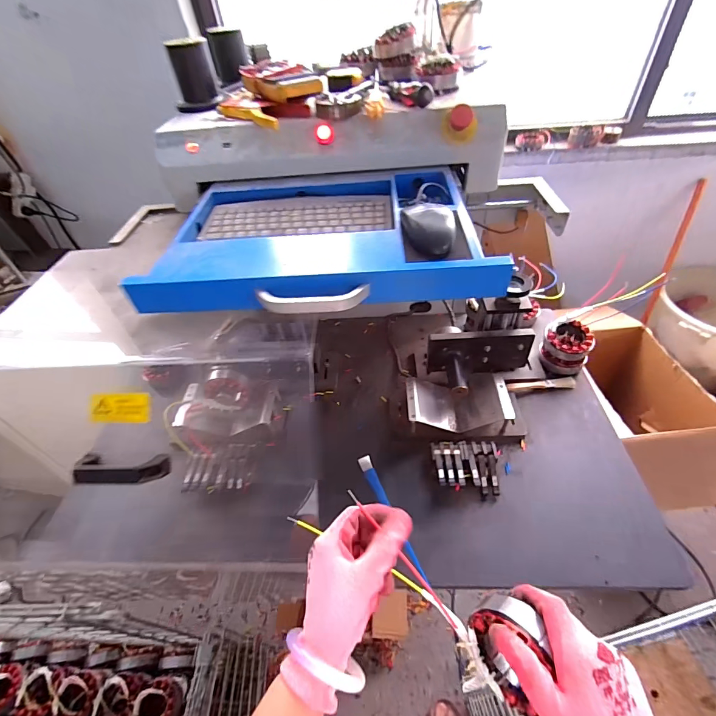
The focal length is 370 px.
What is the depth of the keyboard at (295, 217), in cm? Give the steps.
Edge pixels: (204, 222), (391, 210)
Real span ≈ 29.6 cm
Span in pixels = √((391 − 204)² + (222 − 210)²) = 187 px
Distance from the camera = focal length × real span / span in pixels = 370 × 29.6 / 187 = 58.6 cm
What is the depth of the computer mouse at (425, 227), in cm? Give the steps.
Edge pixels: (428, 202), (428, 258)
Real span ≈ 7.1 cm
Span in pixels = 258 − 202 = 56 px
Distance from the camera = focal length × real span / span in pixels = 370 × 7.1 / 56 = 46.9 cm
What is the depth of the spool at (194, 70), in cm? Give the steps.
Edge pixels: (184, 38), (201, 111)
Real span ≈ 14.0 cm
Span in pixels = √((201 − 184)² + (111 − 38)²) = 75 px
Distance from the camera = focal length × real span / span in pixels = 370 × 14.0 / 75 = 69.1 cm
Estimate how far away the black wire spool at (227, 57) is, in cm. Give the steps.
Edge pixels: (219, 27), (234, 84)
Real span ≈ 12.5 cm
Span in pixels = √((234 − 219)² + (84 − 27)²) = 59 px
Distance from the camera = focal length × real span / span in pixels = 370 × 12.5 / 59 = 78.4 cm
